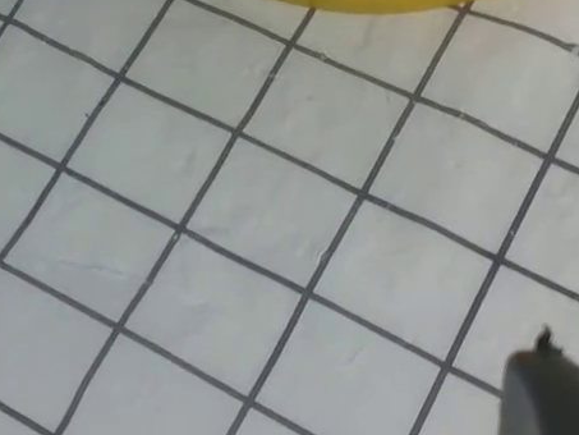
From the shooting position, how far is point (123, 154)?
40.1 centimetres

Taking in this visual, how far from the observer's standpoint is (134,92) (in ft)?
1.344

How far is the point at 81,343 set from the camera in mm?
377

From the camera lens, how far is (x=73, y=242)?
390 millimetres

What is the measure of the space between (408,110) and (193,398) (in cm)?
12.4

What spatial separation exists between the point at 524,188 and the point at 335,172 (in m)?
0.062

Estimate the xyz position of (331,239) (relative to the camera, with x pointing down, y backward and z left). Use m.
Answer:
(0.007, -0.389, -0.014)

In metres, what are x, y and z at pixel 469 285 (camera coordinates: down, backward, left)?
(0.022, -0.382, -0.057)

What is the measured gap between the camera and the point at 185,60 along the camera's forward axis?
0.414 meters

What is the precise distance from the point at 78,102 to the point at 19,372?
9.9cm

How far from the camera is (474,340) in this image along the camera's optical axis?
37.6cm

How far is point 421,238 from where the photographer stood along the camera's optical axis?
0.388 m

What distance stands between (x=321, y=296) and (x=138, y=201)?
0.070 meters

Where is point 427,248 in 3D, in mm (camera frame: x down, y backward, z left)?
(10, -387, -45)

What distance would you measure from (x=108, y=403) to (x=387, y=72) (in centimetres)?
15.0

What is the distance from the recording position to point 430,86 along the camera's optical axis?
0.409 meters

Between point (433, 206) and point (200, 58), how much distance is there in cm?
9.8

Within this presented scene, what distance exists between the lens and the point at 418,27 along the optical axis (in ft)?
1.370
